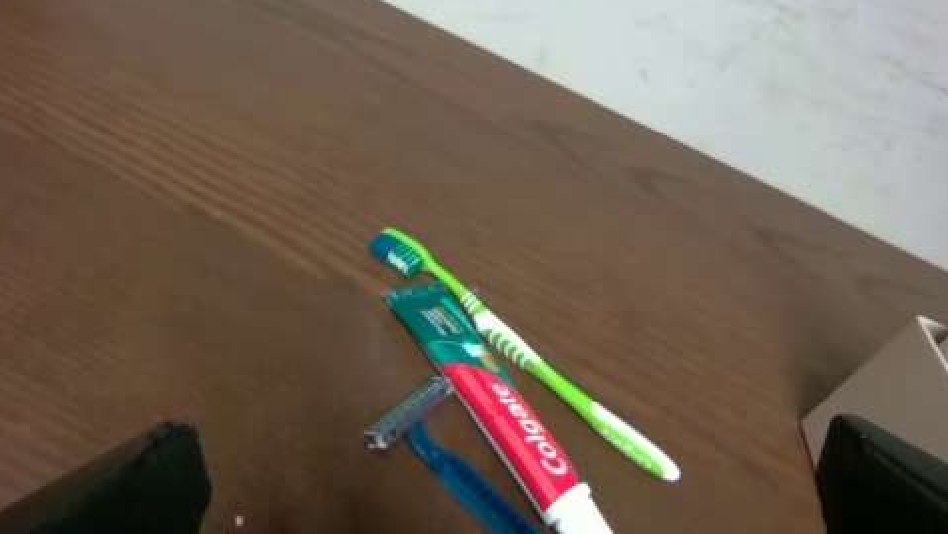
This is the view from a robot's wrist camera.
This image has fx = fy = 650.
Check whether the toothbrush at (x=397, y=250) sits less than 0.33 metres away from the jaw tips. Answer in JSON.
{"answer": true}
